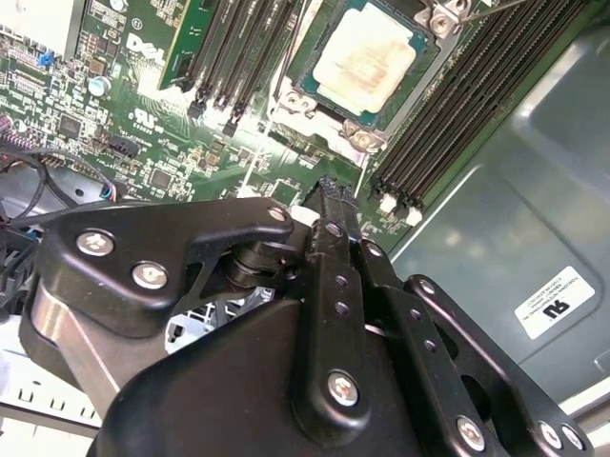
How far are the spot at (60,154) and the spot at (266,116) from each other? (Unit: cm)
Answer:
13.0 cm
Find out if the spot at (151,58) is farther than 41 cm from the camera
Answer:
No
Depth of the spot at (60,154) from the viewer? (Unit: cm)
Answer:
23.1 cm
The spot at (179,336) and the spot at (180,291): which is further from the camera?
Answer:
The spot at (179,336)
